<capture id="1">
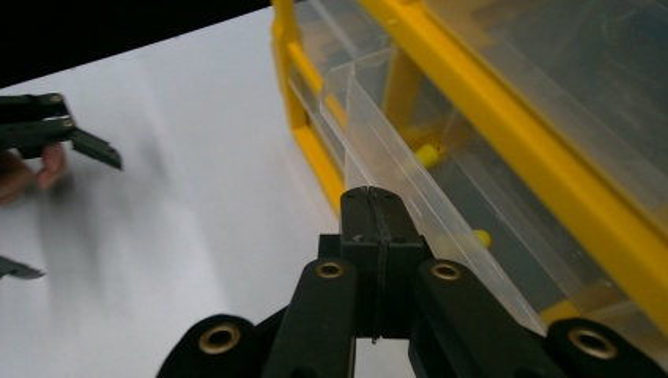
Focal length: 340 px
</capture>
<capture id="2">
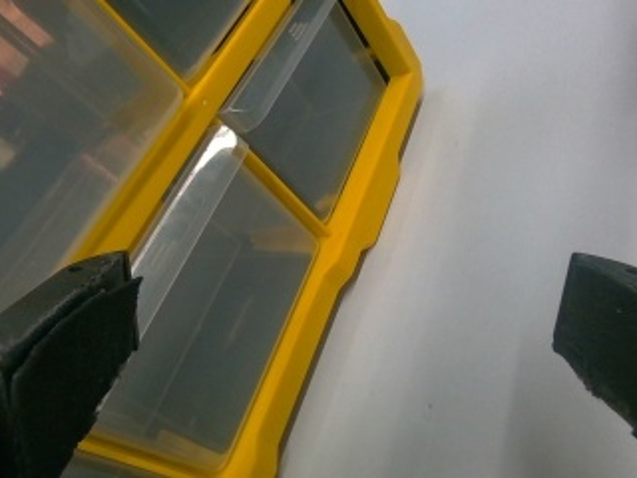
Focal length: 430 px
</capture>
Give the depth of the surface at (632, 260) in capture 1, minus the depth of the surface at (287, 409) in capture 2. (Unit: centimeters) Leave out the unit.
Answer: -11.0
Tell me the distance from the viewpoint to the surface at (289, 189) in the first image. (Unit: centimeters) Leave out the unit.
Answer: 32.9
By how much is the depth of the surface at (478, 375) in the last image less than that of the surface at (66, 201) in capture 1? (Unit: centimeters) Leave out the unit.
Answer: 16.1
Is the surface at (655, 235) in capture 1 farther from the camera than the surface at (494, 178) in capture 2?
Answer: nope
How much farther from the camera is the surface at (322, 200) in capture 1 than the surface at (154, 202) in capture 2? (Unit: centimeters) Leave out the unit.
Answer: 17.4
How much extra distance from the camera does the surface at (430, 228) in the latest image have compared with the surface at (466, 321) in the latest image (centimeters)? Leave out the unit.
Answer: 4.0
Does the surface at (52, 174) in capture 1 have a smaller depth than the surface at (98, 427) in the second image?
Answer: nope
